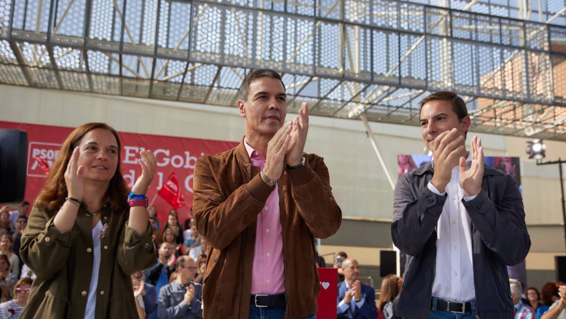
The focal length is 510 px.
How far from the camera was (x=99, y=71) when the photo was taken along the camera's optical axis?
28.9 ft

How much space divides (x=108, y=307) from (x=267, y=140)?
1105 mm

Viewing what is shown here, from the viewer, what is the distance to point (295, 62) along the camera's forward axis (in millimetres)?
8578

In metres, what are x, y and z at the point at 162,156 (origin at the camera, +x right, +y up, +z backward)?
(-2.47, 0.07, -10.41)

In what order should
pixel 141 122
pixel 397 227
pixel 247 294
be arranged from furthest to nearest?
pixel 141 122, pixel 397 227, pixel 247 294

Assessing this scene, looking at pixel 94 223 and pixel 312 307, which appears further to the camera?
pixel 94 223

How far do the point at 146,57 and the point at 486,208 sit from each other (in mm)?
6968

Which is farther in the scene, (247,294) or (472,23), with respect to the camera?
(472,23)

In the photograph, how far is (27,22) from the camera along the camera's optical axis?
24.8ft

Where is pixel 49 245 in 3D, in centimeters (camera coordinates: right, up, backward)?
(-106, -39, -231)

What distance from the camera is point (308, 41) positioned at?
8781 mm

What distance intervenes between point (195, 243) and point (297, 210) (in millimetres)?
6888

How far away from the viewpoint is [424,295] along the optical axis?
2.38 meters

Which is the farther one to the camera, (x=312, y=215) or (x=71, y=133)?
(x=71, y=133)

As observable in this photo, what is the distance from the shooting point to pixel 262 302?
2.12 metres

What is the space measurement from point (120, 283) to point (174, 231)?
7.08 meters

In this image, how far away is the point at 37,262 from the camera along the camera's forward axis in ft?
7.59

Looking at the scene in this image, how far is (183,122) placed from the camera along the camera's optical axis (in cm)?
1293

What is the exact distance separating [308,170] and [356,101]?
8033 mm

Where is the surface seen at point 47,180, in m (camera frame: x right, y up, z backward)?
(-1.27, -0.11, -2.73)

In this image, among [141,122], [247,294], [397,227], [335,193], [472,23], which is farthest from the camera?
[335,193]

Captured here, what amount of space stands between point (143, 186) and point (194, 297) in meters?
3.79

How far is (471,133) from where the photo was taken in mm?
14492
